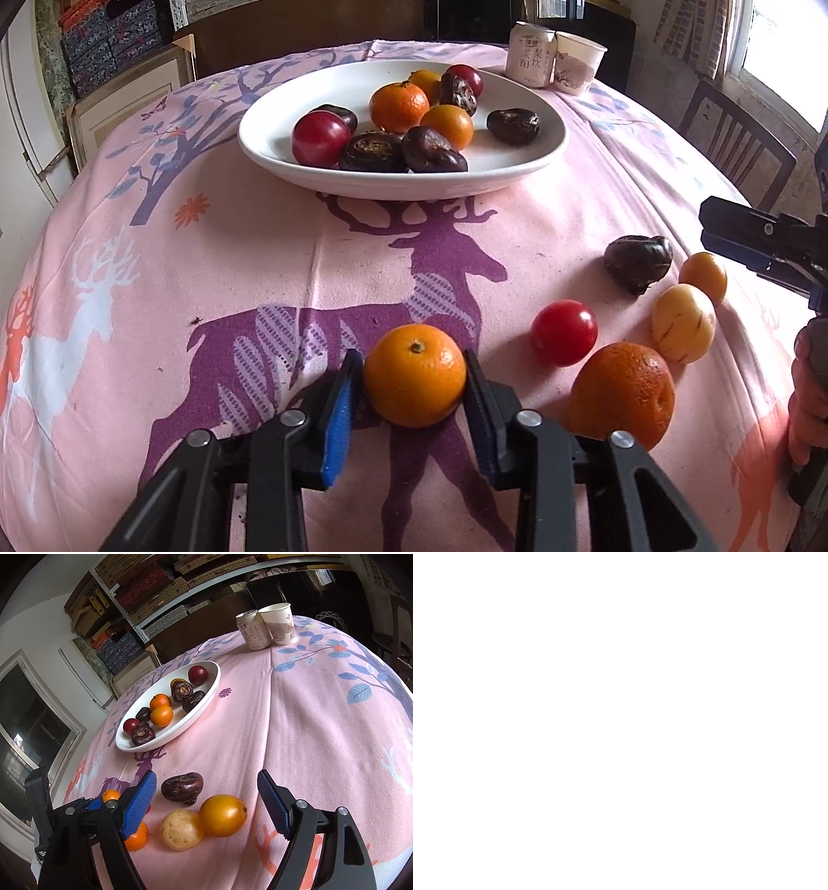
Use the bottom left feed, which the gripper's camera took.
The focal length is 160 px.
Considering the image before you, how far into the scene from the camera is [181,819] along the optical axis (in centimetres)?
12.0

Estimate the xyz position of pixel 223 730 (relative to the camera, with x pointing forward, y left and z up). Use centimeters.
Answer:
(21.0, -2.1, -0.1)

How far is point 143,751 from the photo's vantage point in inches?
9.00

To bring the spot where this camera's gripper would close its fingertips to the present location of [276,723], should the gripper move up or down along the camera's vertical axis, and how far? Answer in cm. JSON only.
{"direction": "up", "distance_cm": 4.4}

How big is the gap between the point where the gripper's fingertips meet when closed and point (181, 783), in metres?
0.03

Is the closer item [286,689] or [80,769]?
[286,689]

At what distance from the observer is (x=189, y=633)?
1.04 metres

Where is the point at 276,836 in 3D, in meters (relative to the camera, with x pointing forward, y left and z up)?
(0.095, -0.053, -0.082)

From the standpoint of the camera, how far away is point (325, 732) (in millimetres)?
126

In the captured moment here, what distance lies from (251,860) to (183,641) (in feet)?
4.24

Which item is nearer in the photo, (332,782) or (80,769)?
(332,782)

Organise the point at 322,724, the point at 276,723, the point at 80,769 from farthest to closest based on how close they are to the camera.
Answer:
1. the point at 80,769
2. the point at 276,723
3. the point at 322,724

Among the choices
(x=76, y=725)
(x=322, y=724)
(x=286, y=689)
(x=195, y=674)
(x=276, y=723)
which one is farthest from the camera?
(x=76, y=725)

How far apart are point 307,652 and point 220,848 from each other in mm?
311

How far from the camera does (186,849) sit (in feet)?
0.37

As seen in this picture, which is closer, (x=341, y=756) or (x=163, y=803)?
(x=341, y=756)

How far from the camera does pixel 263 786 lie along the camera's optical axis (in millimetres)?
98

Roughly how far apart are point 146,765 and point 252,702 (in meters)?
0.19

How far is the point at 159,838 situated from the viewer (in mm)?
143

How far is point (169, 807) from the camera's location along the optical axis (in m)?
0.17

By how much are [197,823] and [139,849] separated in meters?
0.09

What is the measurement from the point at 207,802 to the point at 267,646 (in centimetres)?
34.2

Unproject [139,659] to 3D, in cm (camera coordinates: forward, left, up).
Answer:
(118.6, 59.1, 60.7)

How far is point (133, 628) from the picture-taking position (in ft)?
3.41

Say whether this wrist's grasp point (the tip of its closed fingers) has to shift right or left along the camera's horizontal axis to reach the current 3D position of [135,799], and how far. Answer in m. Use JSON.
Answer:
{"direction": "left", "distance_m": 0.042}

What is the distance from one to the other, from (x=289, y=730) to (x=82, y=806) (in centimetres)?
31.7

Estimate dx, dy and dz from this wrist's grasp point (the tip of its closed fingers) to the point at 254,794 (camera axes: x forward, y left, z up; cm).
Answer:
(0.3, -4.1, -2.1)
